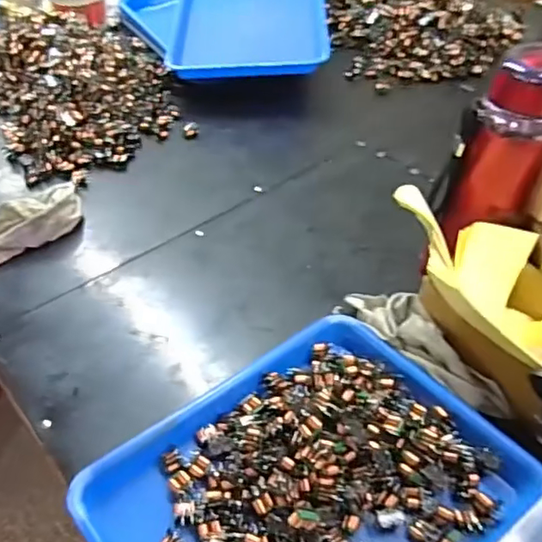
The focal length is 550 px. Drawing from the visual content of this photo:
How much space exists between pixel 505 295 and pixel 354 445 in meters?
0.236

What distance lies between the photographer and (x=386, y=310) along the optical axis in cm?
56.6

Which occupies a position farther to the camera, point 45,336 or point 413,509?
point 45,336

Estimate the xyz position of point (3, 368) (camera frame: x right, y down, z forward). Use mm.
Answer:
(-280, 101, 534)

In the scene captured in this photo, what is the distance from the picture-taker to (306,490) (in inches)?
17.26

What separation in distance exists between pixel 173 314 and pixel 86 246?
0.156 m

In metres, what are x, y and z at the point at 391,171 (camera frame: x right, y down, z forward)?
(0.159, -0.132, 0.817)

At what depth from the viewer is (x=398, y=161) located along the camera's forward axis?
2.786ft

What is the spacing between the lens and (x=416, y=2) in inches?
42.50

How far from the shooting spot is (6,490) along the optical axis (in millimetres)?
1093

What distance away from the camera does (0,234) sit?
637 mm

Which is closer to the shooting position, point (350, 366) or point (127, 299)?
point (350, 366)

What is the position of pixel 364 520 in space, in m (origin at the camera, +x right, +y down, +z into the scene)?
(0.074, 0.202, 0.441)

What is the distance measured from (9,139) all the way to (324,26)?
529mm

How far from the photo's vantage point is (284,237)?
2.313 feet

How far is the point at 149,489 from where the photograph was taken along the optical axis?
437 millimetres

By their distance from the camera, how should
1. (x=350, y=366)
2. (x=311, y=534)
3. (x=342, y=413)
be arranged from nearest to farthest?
(x=311, y=534), (x=342, y=413), (x=350, y=366)

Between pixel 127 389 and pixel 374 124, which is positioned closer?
pixel 127 389

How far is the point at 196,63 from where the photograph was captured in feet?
3.004

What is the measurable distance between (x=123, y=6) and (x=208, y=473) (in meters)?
0.945

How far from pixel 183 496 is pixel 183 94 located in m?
0.710

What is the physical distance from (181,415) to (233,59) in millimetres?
644

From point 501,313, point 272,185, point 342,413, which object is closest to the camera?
point 342,413
